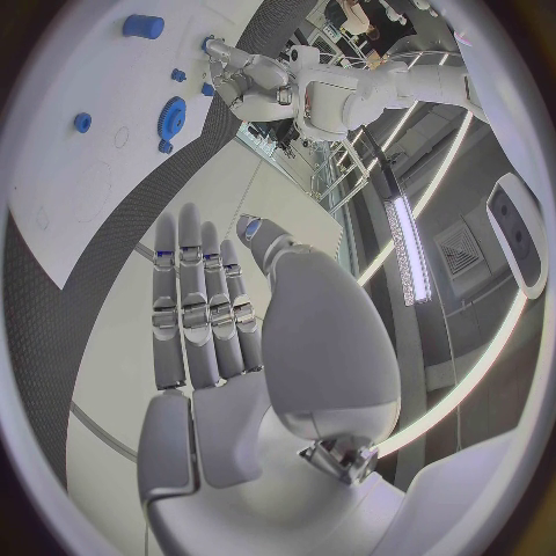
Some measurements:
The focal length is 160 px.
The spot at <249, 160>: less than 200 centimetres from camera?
Yes
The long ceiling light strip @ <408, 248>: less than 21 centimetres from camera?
No
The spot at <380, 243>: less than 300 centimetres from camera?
Yes
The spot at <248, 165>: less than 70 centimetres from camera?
No
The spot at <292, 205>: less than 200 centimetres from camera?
Yes
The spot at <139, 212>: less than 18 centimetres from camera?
No
